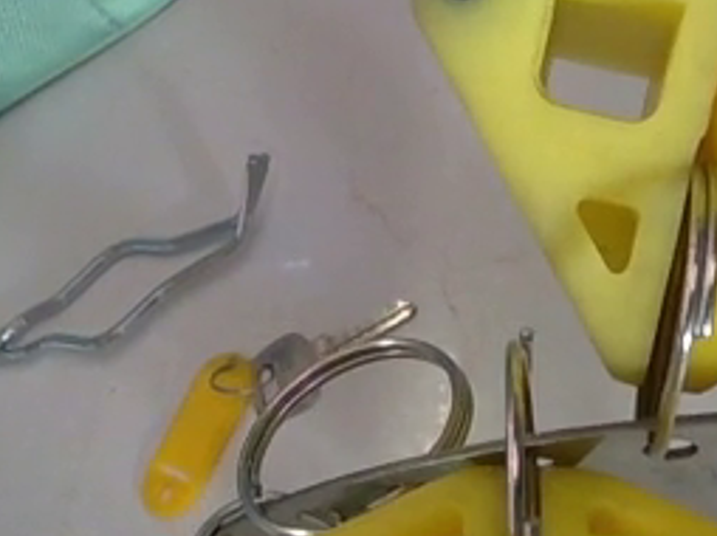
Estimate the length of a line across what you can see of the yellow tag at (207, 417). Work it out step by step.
Real span: about 4.9 cm
Endpoints: (156, 516), (240, 356)
Span in the image = sqrt((240 - 156)^2 + (516 - 356)^2) = 181 px
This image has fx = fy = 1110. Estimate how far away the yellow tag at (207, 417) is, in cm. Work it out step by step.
Distance = focal length * real span / span in the image = 1110 * 4.9 / 181 = 30.0 cm
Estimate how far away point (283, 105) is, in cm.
39.2
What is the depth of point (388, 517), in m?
0.08
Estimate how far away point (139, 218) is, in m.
0.39
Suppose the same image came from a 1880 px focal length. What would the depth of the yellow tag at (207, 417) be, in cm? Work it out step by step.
Distance = focal length * real span / span in the image = 1880 * 4.9 / 181 = 50.9 cm
